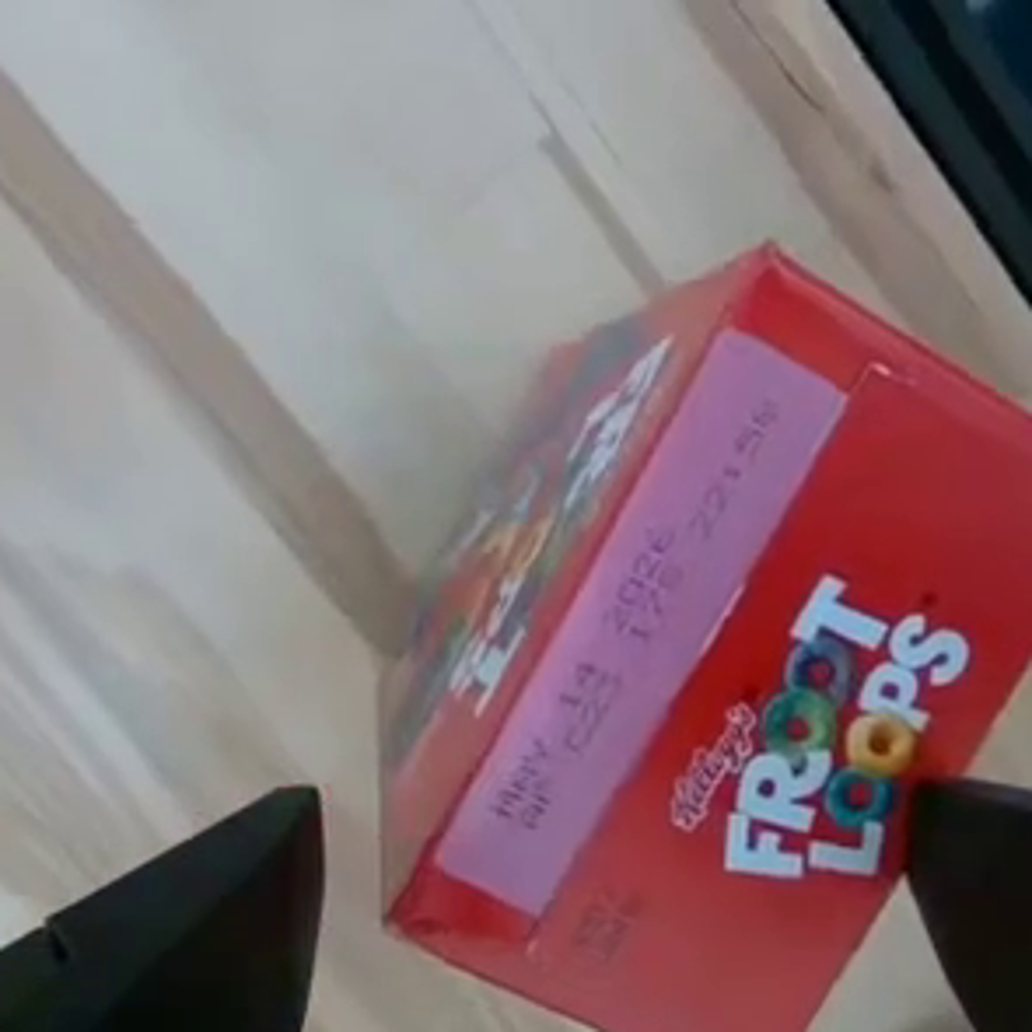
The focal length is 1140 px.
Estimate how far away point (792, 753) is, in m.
0.10
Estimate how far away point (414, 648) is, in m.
0.19
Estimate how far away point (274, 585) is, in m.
0.22
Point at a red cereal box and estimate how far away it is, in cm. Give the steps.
Location: (746, 701)
Endpoints: (502, 986), (902, 332)
Apparent span = √((902 - 502)² + (986 - 332)²) = 767 px
Actual span ≈ 6.8 cm
Distance = focal length · actual span / apparent span = 1140 · 6.8 / 767 = 10.1 cm
